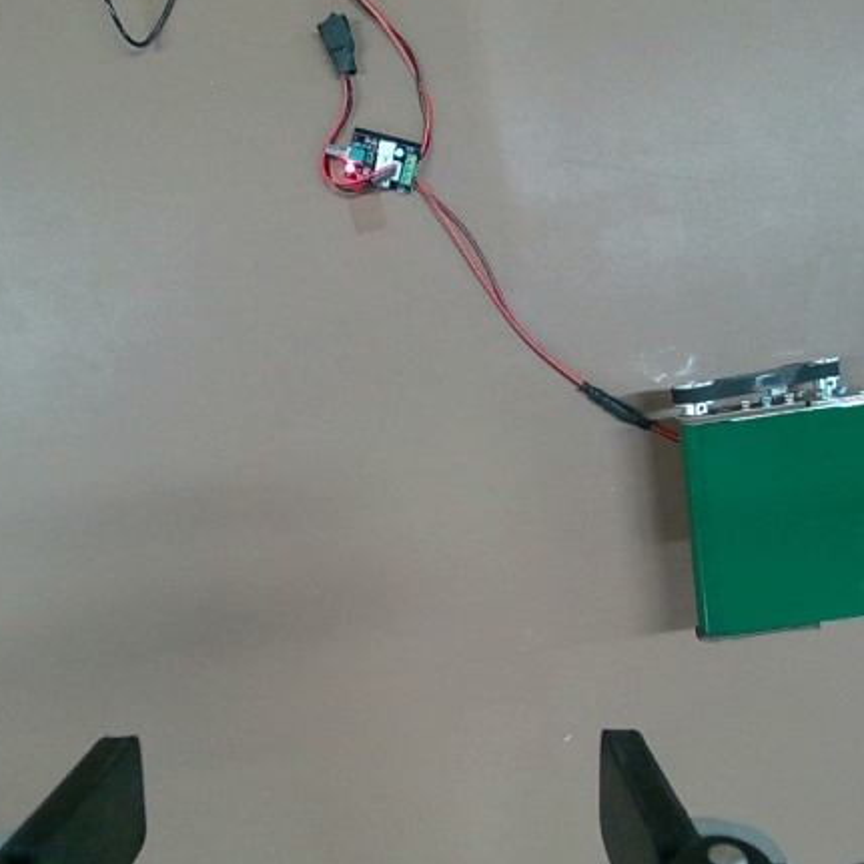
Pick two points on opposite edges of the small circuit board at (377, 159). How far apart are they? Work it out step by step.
Actual size ≈ 5.0 cm
Opposite edges: (346, 151), (416, 170)
Size in the image = sqrt((416 - 346)^2 + (170 - 151)^2) = 73 px
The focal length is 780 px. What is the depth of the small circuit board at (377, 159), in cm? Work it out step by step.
Depth = focal length * actual size / size in the image = 780 * 5.0 / 73 = 53.4 cm
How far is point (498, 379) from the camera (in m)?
0.578
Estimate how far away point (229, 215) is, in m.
0.561
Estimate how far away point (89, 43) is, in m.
0.542
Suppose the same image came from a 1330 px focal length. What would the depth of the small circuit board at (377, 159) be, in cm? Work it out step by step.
Depth = focal length * actual size / size in the image = 1330 * 5.0 / 73 = 91.1 cm
